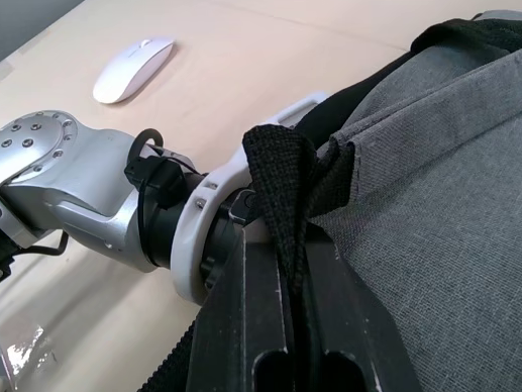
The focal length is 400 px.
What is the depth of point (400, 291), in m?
0.098
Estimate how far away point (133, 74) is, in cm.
43.7
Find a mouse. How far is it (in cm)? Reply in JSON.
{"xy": [133, 69], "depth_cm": 44.3}
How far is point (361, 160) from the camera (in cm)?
10.3
